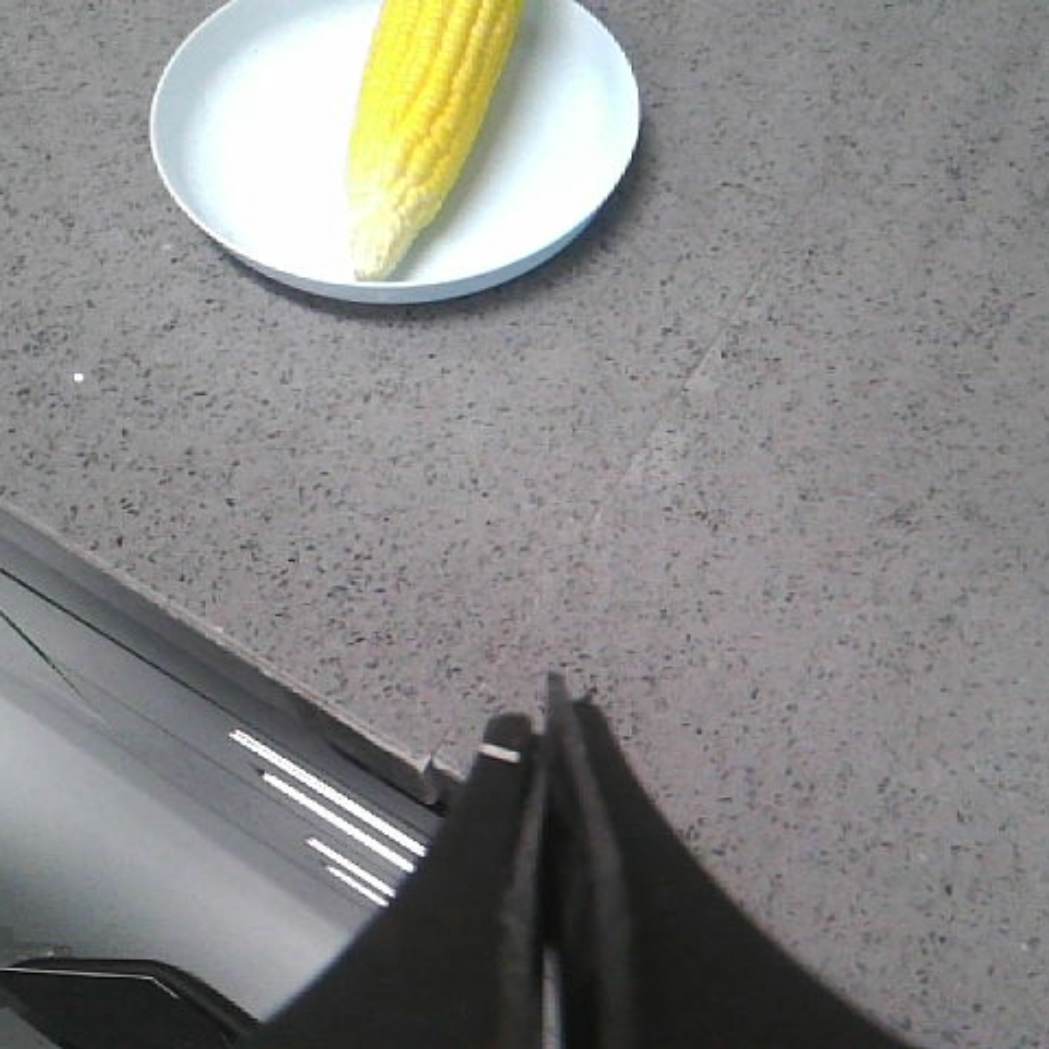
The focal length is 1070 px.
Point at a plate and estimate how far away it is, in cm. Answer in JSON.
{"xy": [258, 88], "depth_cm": 43.6}
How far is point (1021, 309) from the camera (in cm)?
38.8
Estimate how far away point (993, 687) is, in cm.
31.5
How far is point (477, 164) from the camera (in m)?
0.421
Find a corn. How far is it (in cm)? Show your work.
Pixel: (438, 53)
Opposite edges: (358, 115), (471, 149)
Apparent size = sqrt((471 - 358)**2 + (149 - 115)**2) = 118 px
Actual size ~ 4.1 cm
Distance from the camera = focal length * actual size / apparent size = 1070 * 4.1 / 118 = 37.2 cm
